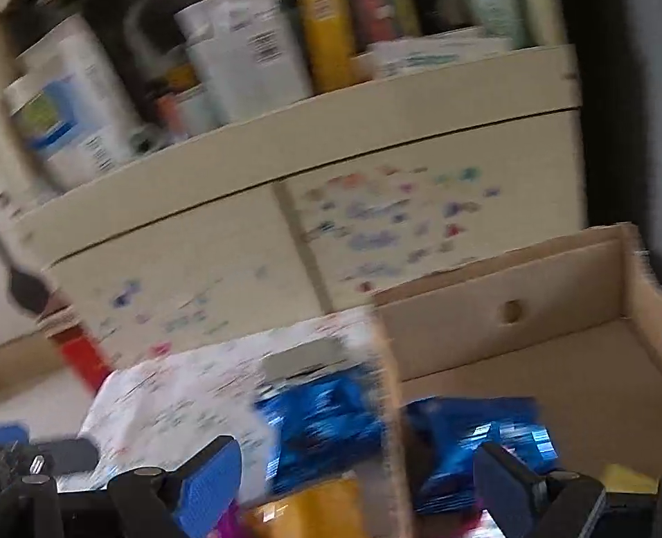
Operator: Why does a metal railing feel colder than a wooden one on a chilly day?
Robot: Metal conducts heat away from your hand faster than wood does.
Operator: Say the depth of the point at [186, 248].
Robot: Somewhere near 18.5 inches.
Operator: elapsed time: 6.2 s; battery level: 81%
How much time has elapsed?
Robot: 6.2 s
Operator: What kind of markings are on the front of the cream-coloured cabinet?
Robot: Small colourful spots and decorations
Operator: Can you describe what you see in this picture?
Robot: Your gripper is above shiny blue packets, one of them in an open cardboard box, with a cream-coloured cabinet behind holding assorted boxes on top.
